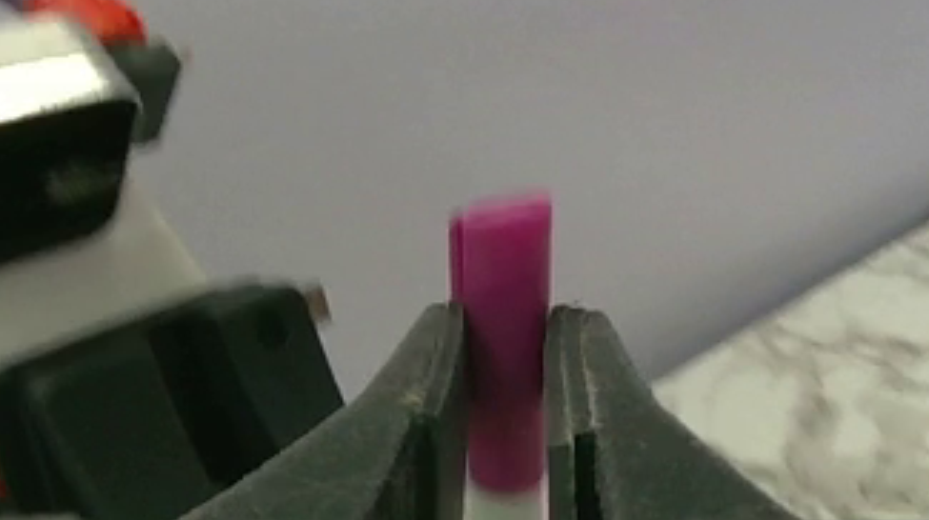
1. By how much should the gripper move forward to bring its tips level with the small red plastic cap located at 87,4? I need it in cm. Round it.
9
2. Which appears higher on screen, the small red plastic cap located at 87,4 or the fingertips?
The small red plastic cap located at 87,4
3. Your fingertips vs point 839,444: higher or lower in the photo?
Higher
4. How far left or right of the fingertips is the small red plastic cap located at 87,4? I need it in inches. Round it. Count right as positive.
-3
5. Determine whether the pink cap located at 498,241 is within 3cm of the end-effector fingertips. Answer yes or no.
Yes
